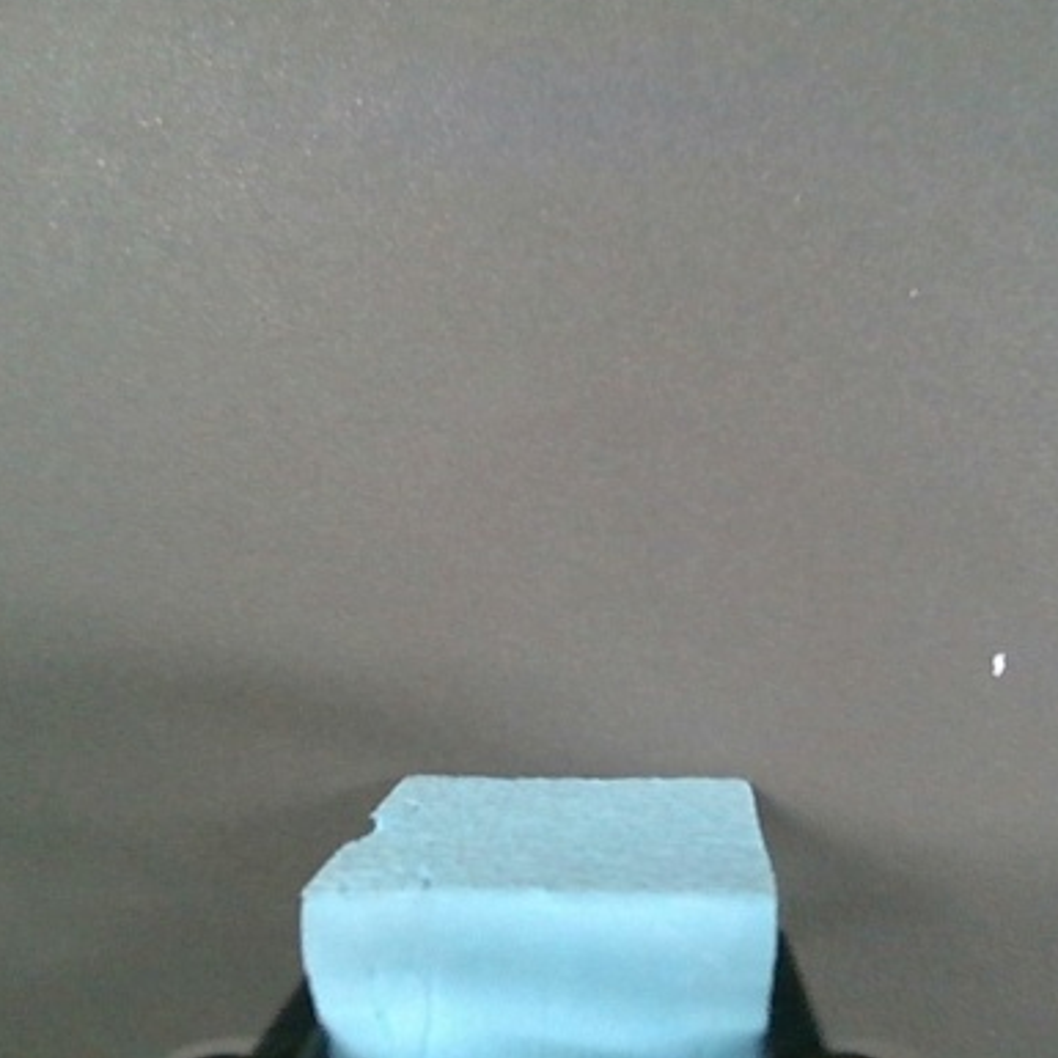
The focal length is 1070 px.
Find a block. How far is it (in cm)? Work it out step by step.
Position in the image: (539, 954)
Endpoints: (325, 1027), (765, 1027)
Size in pixels = 765 - 325 = 440 px
True size ≈ 5.3 cm
Depth = focal length * true size / size in pixels = 1070 * 5.3 / 440 = 12.9 cm
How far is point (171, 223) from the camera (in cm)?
17.6
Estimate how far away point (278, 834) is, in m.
0.185
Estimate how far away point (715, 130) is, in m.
0.169
